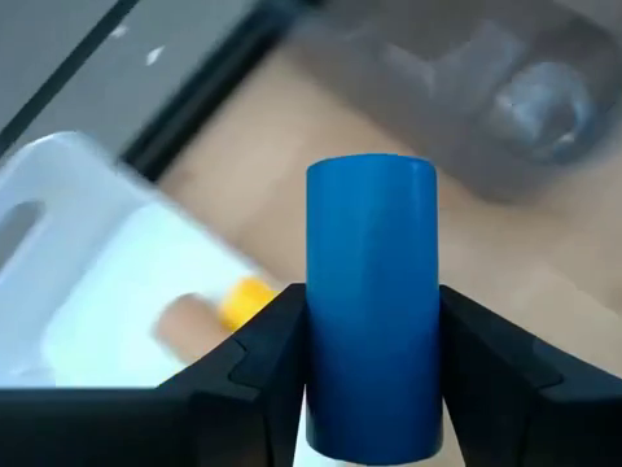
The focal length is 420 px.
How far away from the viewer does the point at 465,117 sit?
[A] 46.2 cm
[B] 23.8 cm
B
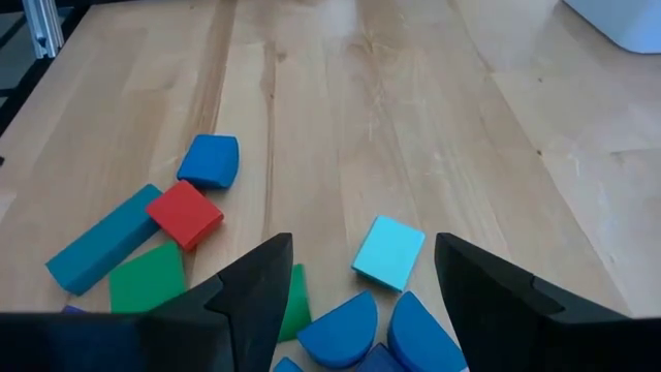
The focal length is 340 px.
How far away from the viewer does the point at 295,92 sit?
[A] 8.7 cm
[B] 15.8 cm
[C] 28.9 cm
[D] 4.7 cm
C
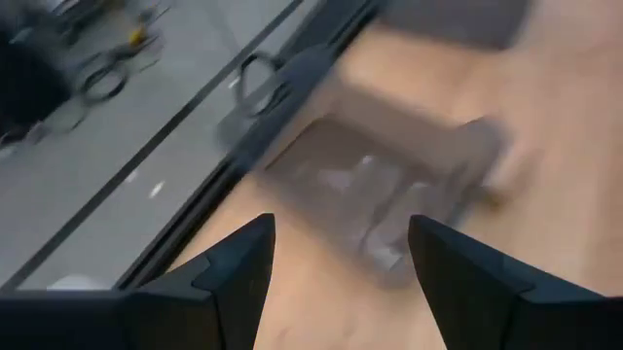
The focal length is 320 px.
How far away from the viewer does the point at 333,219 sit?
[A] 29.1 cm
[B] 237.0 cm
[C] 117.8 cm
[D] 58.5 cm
A
